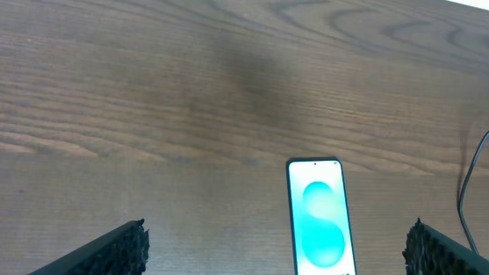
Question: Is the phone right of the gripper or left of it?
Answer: For the phone, it's right.

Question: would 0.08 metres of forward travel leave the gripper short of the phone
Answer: Yes.

